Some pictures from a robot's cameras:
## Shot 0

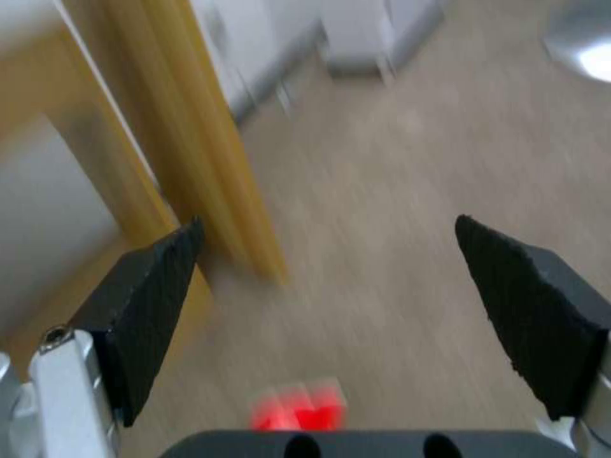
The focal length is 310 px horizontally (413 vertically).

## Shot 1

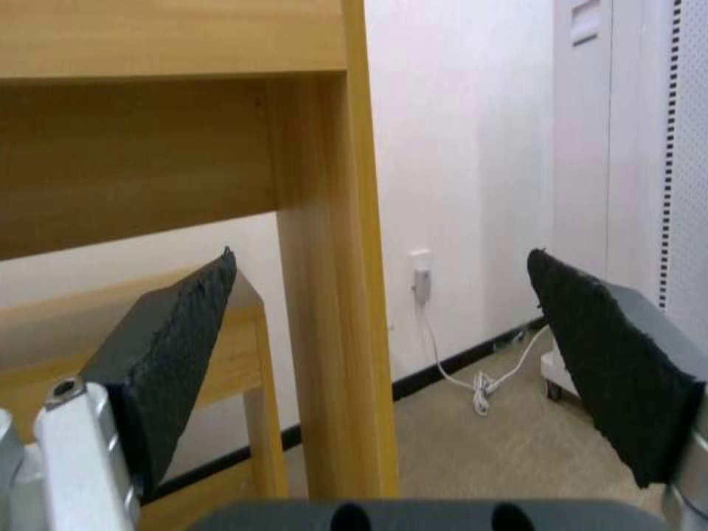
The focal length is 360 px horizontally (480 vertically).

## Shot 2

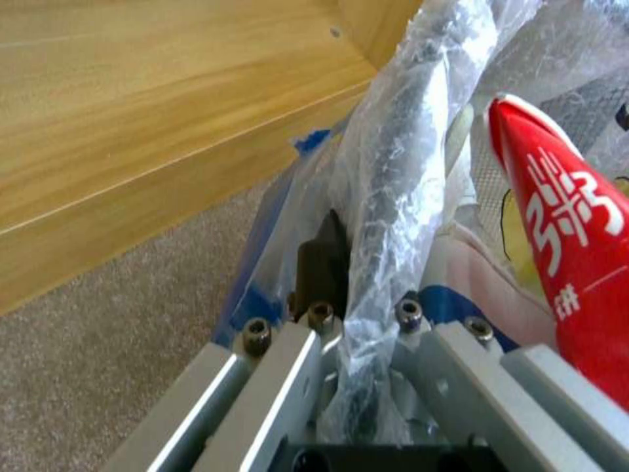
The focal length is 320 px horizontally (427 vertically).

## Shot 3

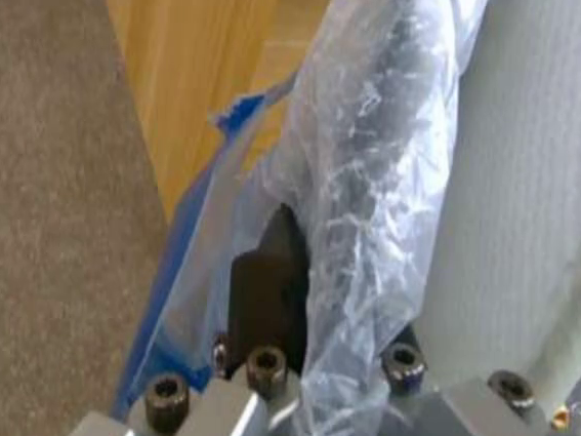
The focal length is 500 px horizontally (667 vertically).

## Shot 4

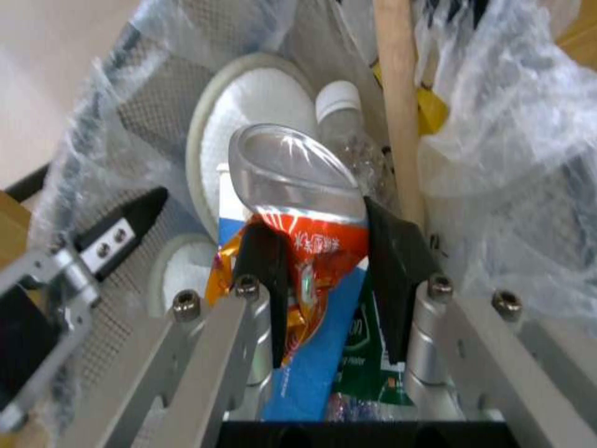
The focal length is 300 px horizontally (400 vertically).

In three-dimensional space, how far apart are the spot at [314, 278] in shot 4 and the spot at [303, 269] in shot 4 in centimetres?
0.6 centimetres

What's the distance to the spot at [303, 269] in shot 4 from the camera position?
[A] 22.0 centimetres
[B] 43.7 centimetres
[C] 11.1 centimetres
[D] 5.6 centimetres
[C] 11.1 centimetres

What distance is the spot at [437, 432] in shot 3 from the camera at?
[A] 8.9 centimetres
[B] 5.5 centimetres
[A] 8.9 centimetres

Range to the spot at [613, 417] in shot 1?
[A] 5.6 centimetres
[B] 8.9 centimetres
[B] 8.9 centimetres

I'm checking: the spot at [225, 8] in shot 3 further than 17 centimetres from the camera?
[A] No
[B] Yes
[B] Yes

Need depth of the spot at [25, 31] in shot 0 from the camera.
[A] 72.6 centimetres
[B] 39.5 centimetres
[B] 39.5 centimetres

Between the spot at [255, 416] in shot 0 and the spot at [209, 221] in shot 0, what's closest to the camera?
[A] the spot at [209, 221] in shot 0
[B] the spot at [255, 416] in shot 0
[B] the spot at [255, 416] in shot 0

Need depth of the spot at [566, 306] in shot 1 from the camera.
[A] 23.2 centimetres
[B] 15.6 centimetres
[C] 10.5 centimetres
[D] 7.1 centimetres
[C] 10.5 centimetres

